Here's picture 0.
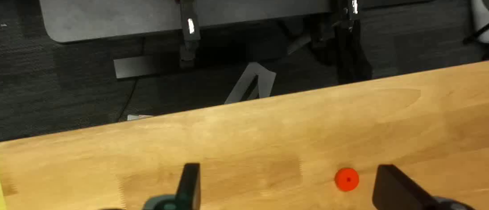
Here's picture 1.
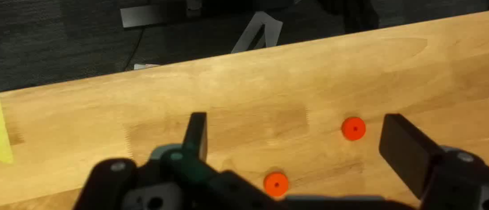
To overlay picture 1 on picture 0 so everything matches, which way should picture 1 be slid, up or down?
down
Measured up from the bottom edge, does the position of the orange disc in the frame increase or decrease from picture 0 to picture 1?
increase
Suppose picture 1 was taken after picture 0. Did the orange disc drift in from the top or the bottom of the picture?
the bottom
